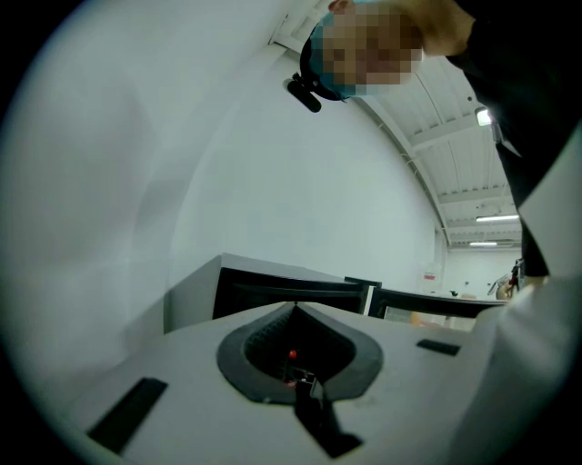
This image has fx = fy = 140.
### Of point (x=325, y=260) and point (x=356, y=153), which lies nearer to the camera?
(A) point (x=325, y=260)
(B) point (x=356, y=153)
A

### Distance from point (x=377, y=258) to point (x=373, y=188)?
(A) 569 mm
(B) 1304 mm
(C) 861 mm
(D) 375 mm
A

### Given point (x=279, y=120) and point (x=416, y=238), return the one farther from the camera.
(A) point (x=279, y=120)
(B) point (x=416, y=238)
B

### Find the distance between point (x=377, y=258) and the camera.
(A) 975 mm
(B) 3080 mm
(C) 1733 mm
(D) 5474 mm
A

### In terms of distance to the camera, which is greater: point (x=198, y=140) or point (x=373, y=188)?
(A) point (x=198, y=140)
(B) point (x=373, y=188)
B

